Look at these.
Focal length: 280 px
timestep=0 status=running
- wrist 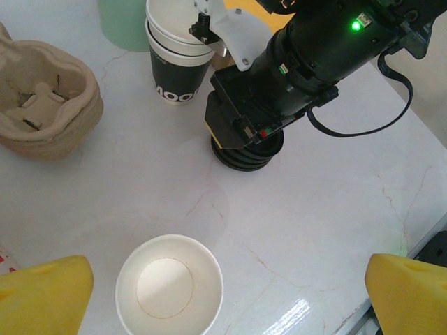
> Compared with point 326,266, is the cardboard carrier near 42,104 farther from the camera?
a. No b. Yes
a.
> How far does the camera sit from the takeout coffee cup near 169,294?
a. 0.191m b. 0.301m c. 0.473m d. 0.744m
b.
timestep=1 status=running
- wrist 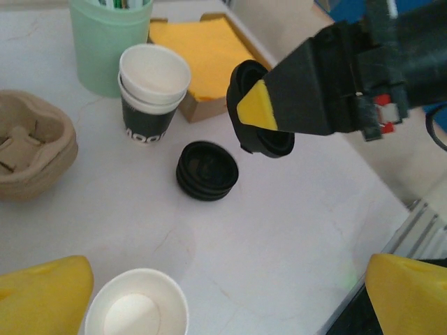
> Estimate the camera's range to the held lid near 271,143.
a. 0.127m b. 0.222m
b.
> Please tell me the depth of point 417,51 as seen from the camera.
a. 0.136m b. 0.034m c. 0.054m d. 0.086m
a.
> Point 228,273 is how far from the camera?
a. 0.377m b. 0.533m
a.
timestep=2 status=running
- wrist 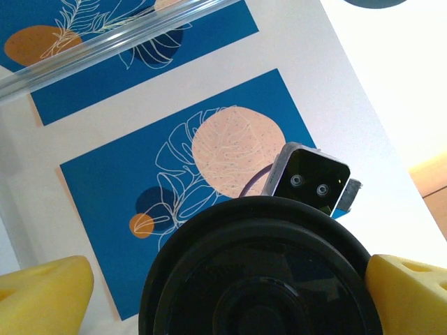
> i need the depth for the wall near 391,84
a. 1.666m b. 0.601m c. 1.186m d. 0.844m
d.
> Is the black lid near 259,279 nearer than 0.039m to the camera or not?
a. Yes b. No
b.
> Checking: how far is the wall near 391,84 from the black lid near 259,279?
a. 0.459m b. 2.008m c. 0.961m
c.
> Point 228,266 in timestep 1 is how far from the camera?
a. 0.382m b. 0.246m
a.
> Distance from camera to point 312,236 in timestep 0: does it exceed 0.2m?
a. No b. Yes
b.
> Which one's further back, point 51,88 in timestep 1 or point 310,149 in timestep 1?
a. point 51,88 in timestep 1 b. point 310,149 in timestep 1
b.
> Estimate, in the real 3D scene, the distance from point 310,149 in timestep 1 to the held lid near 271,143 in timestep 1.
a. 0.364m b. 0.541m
a.
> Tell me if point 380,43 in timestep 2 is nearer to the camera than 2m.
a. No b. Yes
b.
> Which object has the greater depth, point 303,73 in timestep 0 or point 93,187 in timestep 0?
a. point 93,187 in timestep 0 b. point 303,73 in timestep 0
a.
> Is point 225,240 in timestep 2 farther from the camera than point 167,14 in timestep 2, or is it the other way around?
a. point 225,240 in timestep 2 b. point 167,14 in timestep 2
b.
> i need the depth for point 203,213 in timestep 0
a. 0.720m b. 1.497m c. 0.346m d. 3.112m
c.
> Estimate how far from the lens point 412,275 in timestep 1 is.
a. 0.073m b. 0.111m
a.
